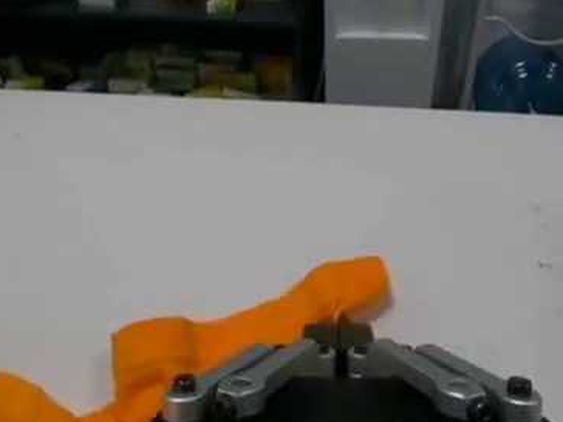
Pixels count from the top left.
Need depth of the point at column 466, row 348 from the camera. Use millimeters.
It's 225 millimeters away.

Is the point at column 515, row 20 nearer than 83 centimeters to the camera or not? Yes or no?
no

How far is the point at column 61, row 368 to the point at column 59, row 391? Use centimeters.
1.2 centimeters or so.

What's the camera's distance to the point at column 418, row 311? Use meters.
I'd say 0.243 meters.

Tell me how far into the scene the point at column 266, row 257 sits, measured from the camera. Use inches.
Estimated at 10.9 inches.

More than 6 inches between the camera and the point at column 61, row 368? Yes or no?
yes

